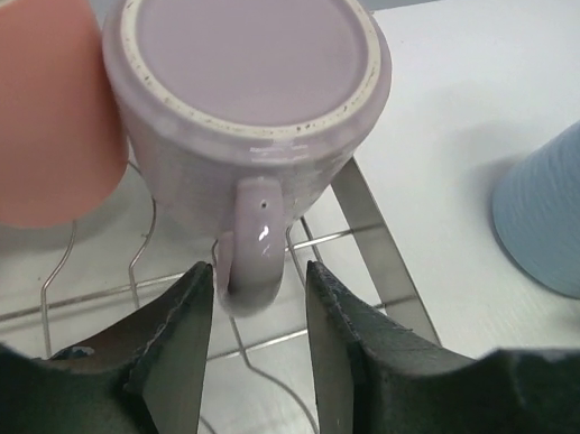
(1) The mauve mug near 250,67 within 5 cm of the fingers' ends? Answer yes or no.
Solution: No.
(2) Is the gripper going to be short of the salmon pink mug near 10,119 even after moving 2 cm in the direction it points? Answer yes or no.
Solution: Yes.
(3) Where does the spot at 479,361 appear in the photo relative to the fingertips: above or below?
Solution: Below.
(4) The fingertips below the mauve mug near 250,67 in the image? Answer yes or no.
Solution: Yes.
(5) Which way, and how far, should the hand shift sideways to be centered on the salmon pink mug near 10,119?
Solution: 3.3 in left.
